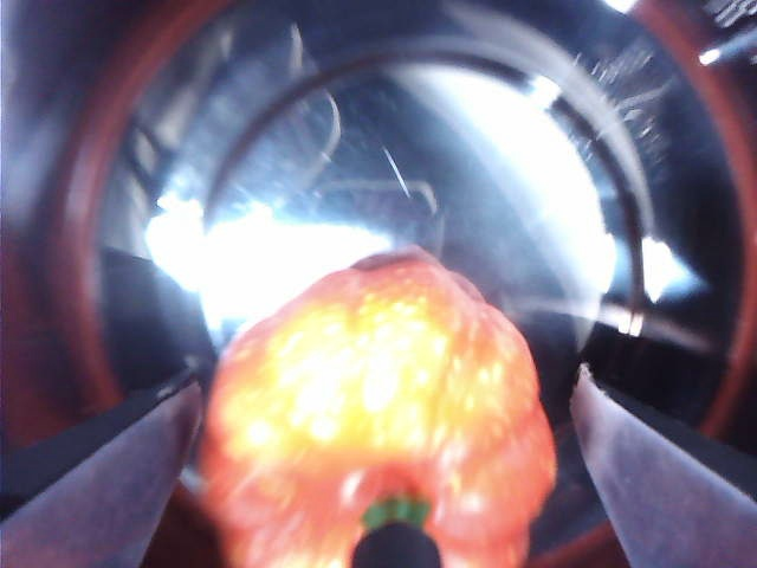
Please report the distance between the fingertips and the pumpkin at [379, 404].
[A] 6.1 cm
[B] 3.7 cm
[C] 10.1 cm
B
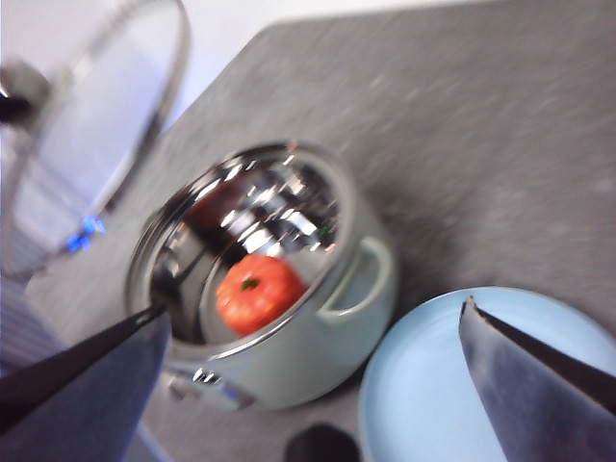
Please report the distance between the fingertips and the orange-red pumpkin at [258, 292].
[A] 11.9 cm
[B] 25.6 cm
B
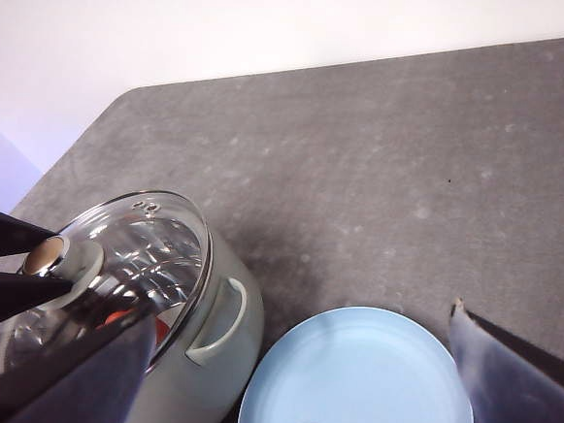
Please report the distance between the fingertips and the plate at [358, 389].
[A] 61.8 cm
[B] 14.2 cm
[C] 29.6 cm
C
